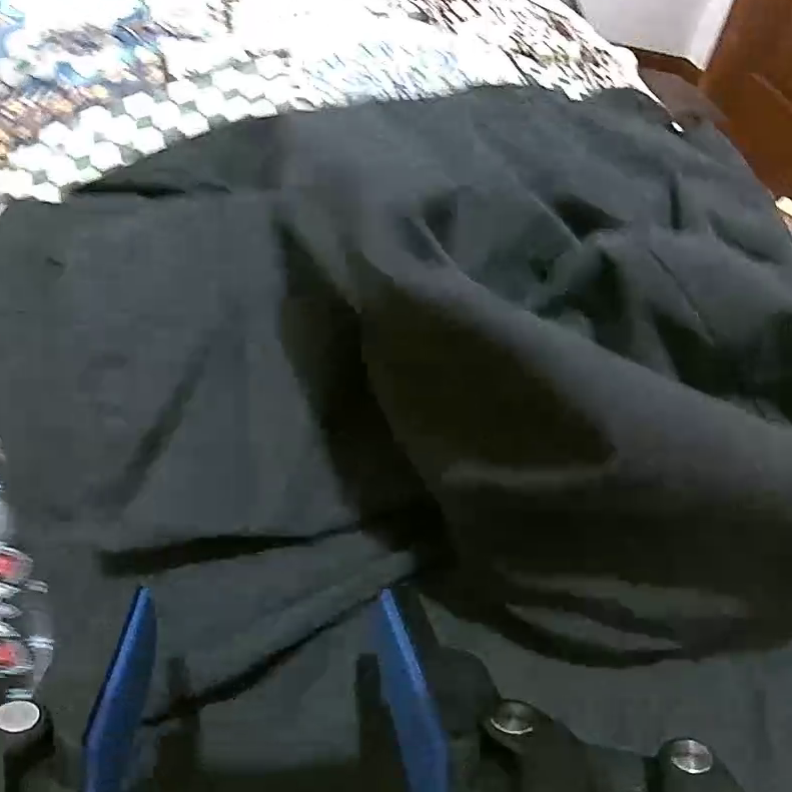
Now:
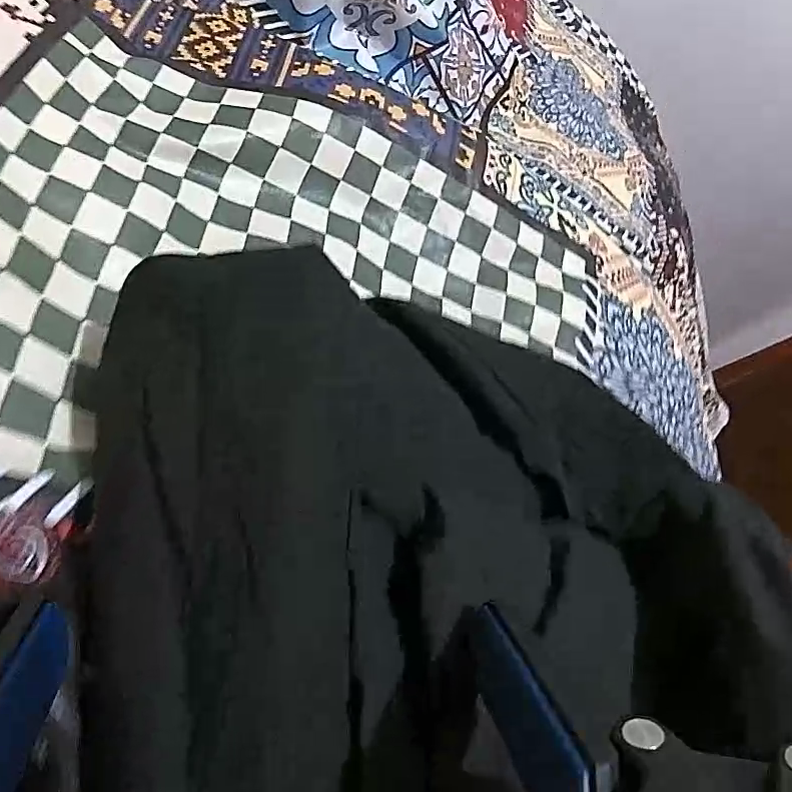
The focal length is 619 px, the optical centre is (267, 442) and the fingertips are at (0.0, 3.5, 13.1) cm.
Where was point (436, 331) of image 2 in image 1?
[121, 177]
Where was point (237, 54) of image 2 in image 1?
[25, 126]
